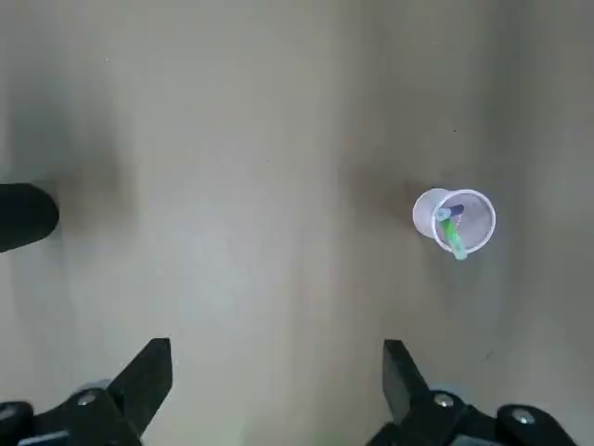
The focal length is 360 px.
distance from camera to pixel [510, 183]: 23.2 inches
pixel [510, 183] ↔ pixel [535, 101] distance: 5.2 inches
direct distance pixel [194, 242]–pixel [422, 405]: 21.4 inches
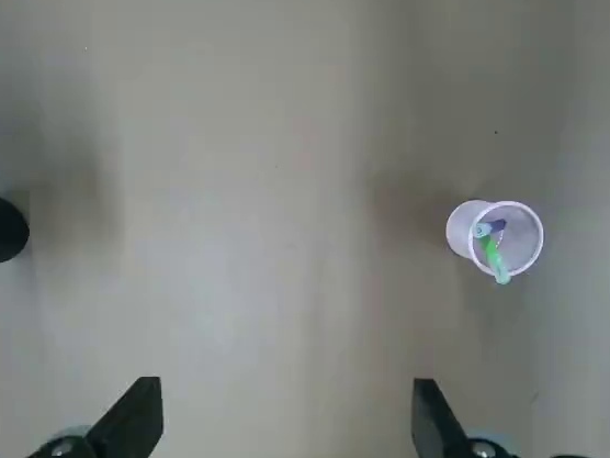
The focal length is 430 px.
distance from camera to pixel [230, 403]: 24.7 inches
pixel [210, 235] ↔ pixel [85, 405] distance: 12.8 inches
direct distance pixel [392, 332]–pixel [226, 451]: 12.4 inches
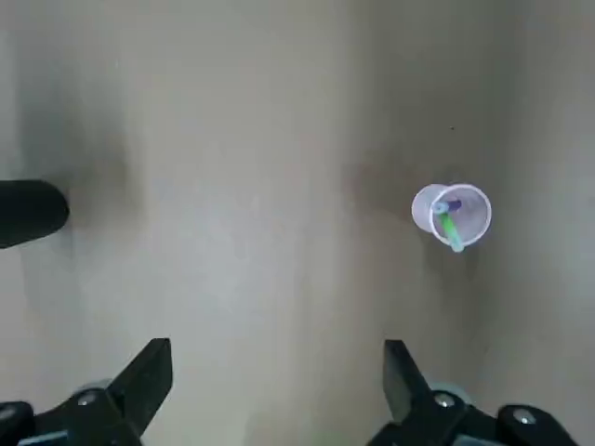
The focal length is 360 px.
distance from camera to pixel [267, 24]: 22.1 inches
pixel [378, 363] ↔ pixel [476, 249] distance: 10.6 inches
direct distance pixel [267, 24]–pixel [200, 216]: 12.9 inches
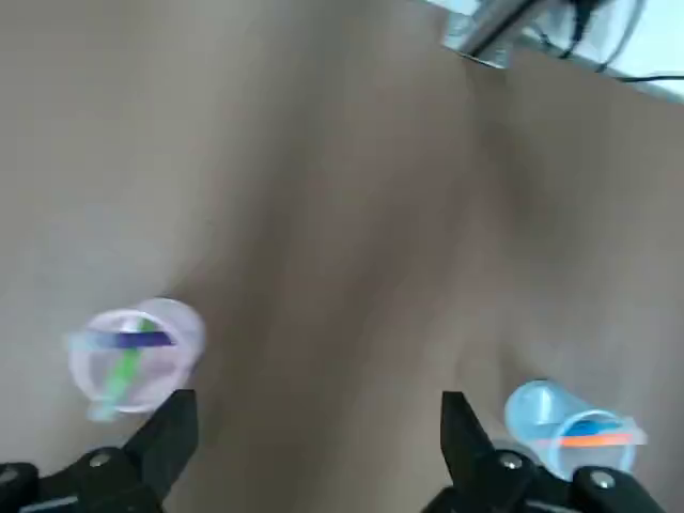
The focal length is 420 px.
distance from camera to pixel [616, 22]: 19.6 inches
pixel [512, 370] ↔ pixel [616, 22] distance: 17.3 inches
direct distance pixel [239, 452]–pixel [99, 277]: 9.8 inches
